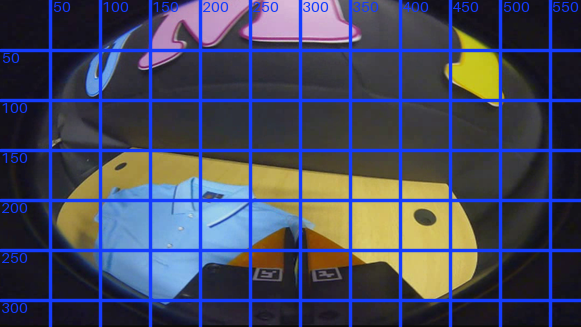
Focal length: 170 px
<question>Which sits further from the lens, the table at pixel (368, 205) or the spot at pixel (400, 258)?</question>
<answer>The table at pixel (368, 205).</answer>
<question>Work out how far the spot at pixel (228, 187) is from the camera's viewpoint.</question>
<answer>Estimated at 0.315m.</answer>
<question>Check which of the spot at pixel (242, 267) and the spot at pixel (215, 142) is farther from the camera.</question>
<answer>I'd go with the spot at pixel (215, 142).</answer>
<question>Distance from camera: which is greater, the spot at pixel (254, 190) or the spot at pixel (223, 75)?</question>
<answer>My answer is the spot at pixel (254, 190).</answer>
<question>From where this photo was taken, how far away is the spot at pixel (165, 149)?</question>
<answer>The depth is 0.437m.</answer>
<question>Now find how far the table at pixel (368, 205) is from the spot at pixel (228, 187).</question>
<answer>approx 0.283m</answer>
